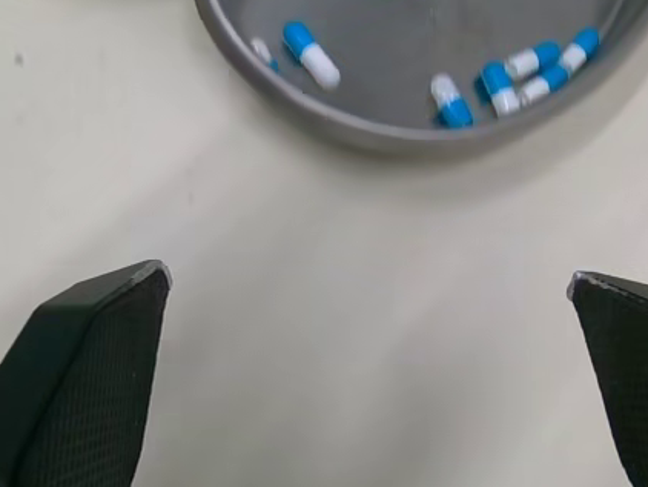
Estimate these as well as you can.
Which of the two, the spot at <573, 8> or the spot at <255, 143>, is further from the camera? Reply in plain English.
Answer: That would be the spot at <573, 8>.
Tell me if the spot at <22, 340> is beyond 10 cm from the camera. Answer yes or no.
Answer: no
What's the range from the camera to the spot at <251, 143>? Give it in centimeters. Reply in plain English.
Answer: 17.5 cm, roughly.
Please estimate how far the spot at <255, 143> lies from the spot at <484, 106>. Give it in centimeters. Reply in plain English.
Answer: Somewhere around 7.3 cm.
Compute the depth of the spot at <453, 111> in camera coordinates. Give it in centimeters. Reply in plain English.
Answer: Close to 17.8 cm.
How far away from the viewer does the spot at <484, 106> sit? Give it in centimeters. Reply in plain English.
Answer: Depth: 18.7 cm.
